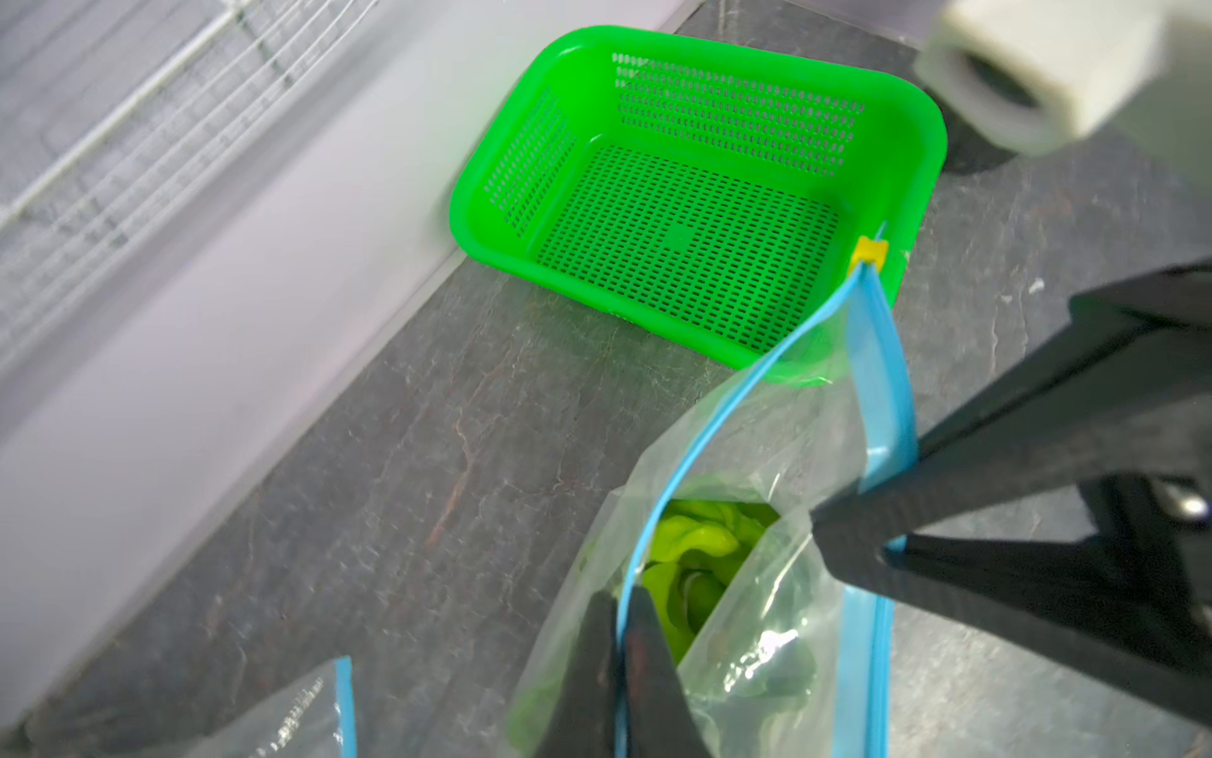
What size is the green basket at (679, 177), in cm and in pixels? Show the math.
Actual span ~ 37.2 cm
Edge pixels: (500, 113), (907, 254)
Span in pixels = sqrt((907 - 500)**2 + (254 - 113)**2) = 431 px
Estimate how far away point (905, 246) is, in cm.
29.8
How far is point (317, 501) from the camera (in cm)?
43.6
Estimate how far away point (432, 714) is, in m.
0.355
